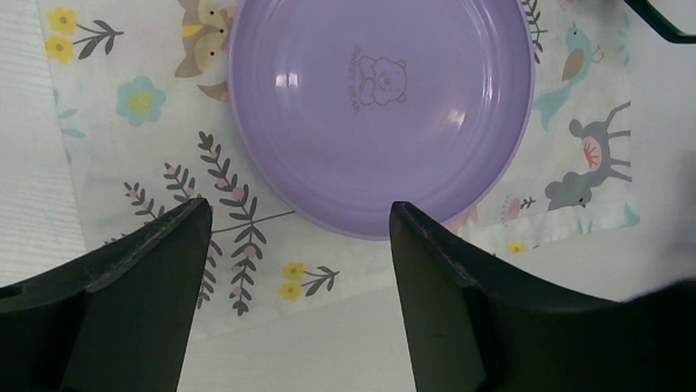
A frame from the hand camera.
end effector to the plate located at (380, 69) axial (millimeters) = 145
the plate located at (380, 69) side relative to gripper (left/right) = right
